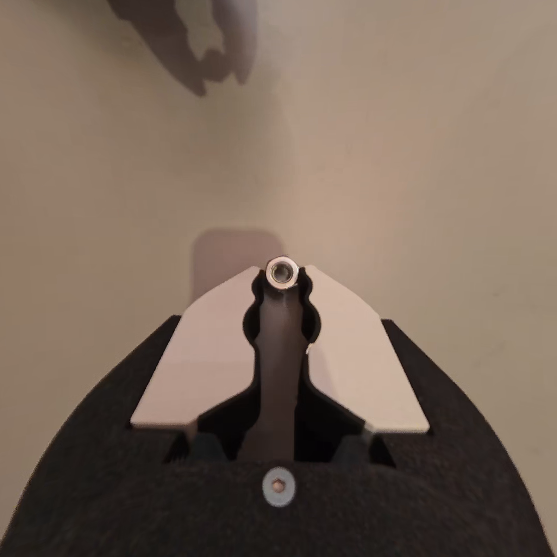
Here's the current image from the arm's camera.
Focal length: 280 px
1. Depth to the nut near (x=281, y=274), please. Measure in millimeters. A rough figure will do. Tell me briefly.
150 millimetres or so.
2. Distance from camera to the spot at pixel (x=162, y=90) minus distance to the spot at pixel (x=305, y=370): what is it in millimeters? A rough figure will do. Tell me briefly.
96 millimetres farther.
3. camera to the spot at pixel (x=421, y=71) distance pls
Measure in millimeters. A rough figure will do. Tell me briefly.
Roughly 174 millimetres.
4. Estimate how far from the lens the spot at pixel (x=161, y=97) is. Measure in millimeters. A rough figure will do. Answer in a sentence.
The camera is 170 millimetres from the spot at pixel (x=161, y=97).
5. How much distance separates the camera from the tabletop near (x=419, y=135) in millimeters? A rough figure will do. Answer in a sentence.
It's 167 millimetres away.
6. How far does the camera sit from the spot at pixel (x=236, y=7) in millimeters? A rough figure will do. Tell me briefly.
Estimated at 180 millimetres.
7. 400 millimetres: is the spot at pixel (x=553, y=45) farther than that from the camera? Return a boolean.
false
